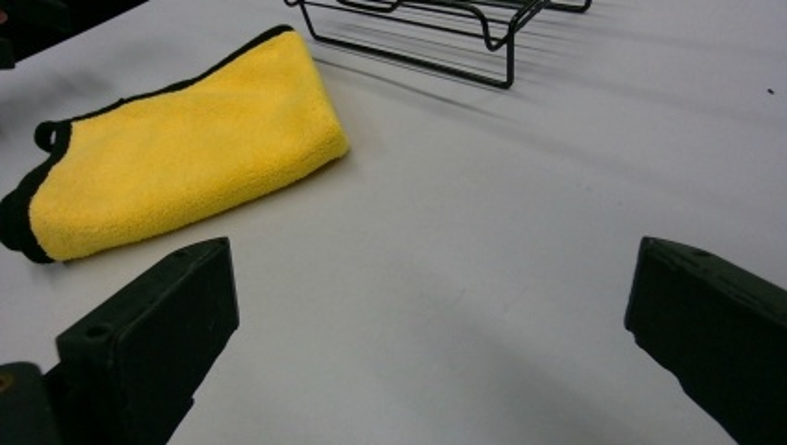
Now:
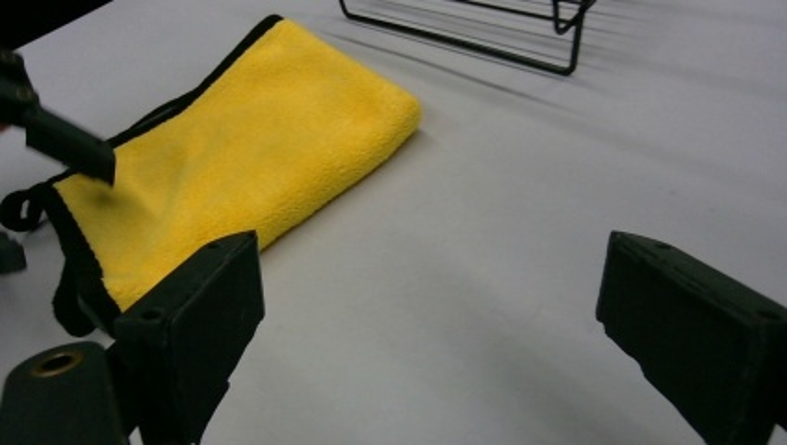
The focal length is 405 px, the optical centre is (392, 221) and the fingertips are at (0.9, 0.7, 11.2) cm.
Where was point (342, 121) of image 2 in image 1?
[276, 133]
